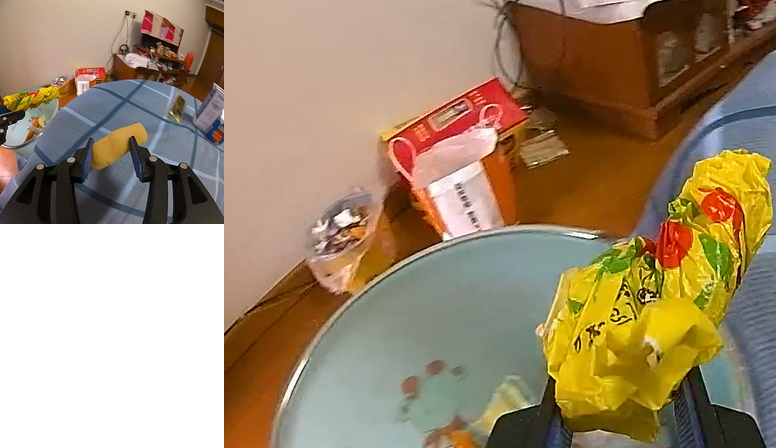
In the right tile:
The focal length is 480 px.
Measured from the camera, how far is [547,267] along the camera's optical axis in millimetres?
261

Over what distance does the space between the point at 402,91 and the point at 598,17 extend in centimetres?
56.2

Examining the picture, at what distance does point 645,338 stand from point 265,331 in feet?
4.51

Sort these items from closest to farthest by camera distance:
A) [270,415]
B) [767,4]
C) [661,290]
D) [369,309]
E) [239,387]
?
[661,290] → [369,309] → [270,415] → [239,387] → [767,4]

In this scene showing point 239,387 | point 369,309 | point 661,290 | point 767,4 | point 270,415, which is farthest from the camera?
point 767,4

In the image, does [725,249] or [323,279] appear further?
[323,279]

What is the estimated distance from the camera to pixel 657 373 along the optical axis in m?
0.08

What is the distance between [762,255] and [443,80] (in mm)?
1296

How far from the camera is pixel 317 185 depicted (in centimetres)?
125.1

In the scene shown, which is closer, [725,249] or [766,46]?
[725,249]

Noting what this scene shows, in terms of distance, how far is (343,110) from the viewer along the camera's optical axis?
122.2 cm

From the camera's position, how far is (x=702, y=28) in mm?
1251

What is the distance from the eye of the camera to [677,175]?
0.960 feet

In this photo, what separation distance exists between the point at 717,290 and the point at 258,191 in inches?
49.21

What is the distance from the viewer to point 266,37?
102.0 cm

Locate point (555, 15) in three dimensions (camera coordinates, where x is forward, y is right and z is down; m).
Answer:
(1.248, 0.127, -0.576)

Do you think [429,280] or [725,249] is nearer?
[725,249]

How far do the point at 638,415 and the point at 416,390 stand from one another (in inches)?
9.34

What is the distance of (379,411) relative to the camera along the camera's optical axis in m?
0.28

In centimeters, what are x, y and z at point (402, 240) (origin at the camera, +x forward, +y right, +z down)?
(126.4, -25.9, 4.1)

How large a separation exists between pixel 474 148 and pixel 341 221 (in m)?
0.38

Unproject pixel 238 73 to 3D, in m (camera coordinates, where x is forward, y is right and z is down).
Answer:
(1.010, -0.652, -0.359)

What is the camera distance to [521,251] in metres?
0.26
